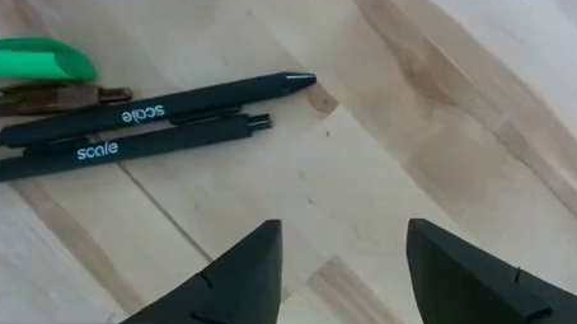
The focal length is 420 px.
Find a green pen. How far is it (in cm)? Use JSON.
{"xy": [38, 59], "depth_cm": 17.2}
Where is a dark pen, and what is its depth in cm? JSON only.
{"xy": [57, 159], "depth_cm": 17.5}
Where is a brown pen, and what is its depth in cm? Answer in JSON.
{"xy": [29, 98], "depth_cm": 17.6}
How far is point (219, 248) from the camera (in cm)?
17.9
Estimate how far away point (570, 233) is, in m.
0.166
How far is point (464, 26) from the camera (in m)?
0.167
